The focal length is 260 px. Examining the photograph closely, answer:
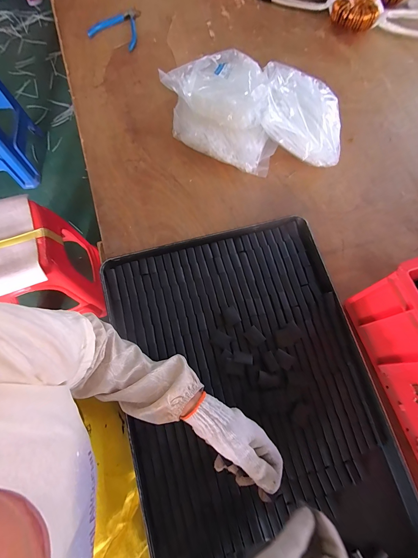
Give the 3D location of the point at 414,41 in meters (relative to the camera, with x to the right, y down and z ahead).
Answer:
(0.541, -0.614, 0.792)

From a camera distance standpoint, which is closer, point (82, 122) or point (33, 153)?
point (82, 122)

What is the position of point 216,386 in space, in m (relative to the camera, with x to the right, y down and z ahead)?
(0.011, 0.177, 0.400)

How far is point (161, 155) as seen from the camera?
24.01 inches

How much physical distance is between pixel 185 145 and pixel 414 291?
0.522 m

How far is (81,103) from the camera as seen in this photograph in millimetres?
657

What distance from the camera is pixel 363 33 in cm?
79.1

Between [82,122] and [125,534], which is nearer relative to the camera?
[125,534]

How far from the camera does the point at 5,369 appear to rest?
18.0 cm

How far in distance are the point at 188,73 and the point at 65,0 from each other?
1.826ft

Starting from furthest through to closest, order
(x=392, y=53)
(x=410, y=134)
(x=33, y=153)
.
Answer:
(x=33, y=153) → (x=392, y=53) → (x=410, y=134)

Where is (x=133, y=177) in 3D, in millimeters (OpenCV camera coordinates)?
(-166, -212, 585)

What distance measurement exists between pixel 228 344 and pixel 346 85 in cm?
72.6

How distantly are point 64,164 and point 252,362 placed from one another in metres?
1.730

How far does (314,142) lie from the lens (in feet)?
1.883

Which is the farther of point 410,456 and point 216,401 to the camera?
point 410,456

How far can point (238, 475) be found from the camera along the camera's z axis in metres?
0.320

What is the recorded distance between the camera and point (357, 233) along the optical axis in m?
0.554

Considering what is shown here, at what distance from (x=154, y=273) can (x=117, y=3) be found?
818 mm

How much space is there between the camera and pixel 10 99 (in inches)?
59.99

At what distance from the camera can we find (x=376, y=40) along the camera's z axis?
2.596 feet

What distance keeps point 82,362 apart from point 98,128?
55.2 centimetres

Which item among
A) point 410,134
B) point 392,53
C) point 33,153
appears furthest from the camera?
point 33,153
